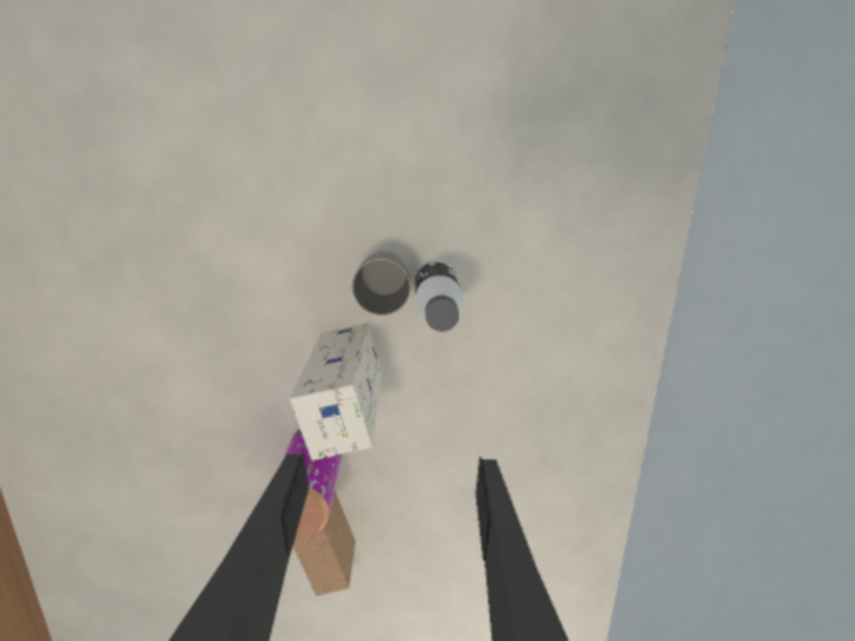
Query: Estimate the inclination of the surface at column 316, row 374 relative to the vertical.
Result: 0°.
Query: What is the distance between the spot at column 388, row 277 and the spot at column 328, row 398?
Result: 17 centimeters.
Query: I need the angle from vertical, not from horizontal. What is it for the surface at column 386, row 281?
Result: 90°.
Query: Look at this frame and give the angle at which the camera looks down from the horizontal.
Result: 70°.
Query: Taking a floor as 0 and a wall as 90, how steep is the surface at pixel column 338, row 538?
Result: 89°.
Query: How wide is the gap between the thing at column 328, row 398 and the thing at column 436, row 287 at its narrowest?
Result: 7 centimeters.
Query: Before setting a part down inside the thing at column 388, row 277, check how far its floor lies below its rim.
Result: 6 centimeters.
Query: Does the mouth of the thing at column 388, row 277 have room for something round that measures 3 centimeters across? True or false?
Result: True.
